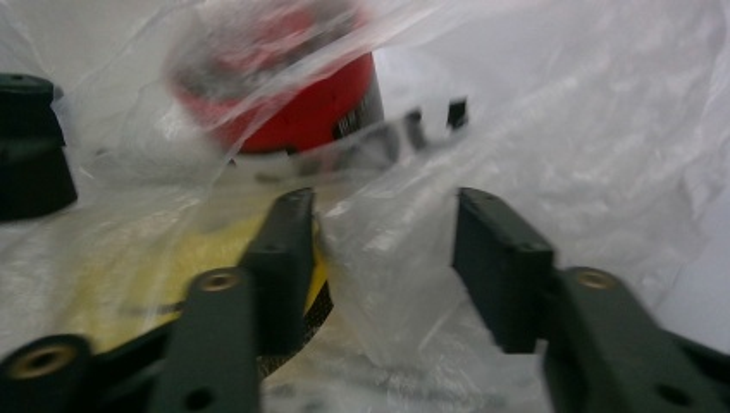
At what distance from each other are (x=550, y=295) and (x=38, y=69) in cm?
43.4

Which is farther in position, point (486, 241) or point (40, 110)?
point (40, 110)

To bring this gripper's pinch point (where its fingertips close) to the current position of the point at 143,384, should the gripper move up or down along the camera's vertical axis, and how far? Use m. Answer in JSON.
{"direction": "down", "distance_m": 0.022}

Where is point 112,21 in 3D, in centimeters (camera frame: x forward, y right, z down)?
(33.8, -22.9, -16.8)

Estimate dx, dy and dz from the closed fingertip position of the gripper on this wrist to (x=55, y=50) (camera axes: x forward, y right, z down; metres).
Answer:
(0.233, -0.295, -0.151)

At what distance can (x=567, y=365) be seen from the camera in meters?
0.06

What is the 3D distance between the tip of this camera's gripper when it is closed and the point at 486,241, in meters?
0.04

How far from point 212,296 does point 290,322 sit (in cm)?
1.7

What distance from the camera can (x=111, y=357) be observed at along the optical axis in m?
0.06

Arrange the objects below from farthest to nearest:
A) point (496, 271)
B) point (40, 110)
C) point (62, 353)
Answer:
point (40, 110)
point (496, 271)
point (62, 353)

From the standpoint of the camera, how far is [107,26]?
34.3 cm

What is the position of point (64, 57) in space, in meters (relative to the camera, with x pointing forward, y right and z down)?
(0.336, -0.271, -0.134)

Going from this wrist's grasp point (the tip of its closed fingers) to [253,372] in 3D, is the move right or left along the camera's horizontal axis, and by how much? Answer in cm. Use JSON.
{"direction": "left", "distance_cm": 2.4}

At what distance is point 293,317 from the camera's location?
0.07 meters

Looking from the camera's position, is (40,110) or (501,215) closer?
(501,215)

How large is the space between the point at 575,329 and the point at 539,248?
0.62 inches

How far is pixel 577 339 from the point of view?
0.198 ft

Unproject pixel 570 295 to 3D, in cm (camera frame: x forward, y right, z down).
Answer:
(6.6, 3.7, 1.6)

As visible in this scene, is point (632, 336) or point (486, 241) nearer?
point (632, 336)

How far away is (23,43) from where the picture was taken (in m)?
0.36

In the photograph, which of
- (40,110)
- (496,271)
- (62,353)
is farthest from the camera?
(40,110)

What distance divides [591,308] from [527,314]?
1.4 cm

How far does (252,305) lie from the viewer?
6.4 cm

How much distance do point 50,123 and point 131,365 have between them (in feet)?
0.37

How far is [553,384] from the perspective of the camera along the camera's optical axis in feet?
0.22

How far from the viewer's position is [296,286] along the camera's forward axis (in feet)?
0.25

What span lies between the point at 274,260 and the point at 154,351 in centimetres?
2.5
